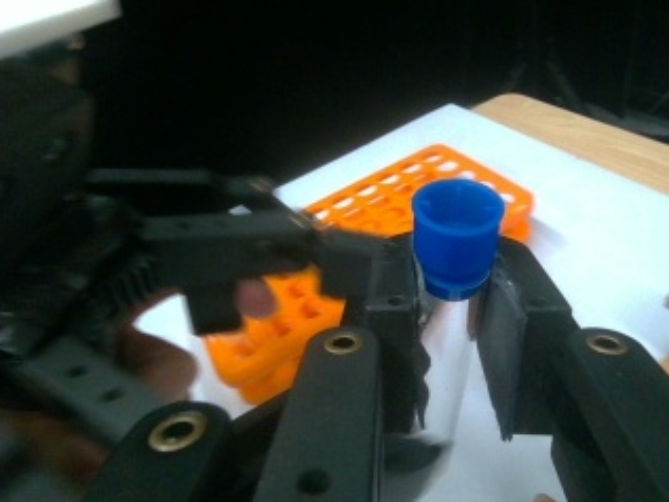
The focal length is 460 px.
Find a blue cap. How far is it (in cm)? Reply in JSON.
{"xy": [456, 205], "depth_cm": 7.1}
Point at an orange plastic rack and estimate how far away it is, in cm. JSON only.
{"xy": [256, 353], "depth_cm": 26.9}
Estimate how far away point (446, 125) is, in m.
0.539
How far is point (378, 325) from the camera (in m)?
0.072
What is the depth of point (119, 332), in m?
0.137
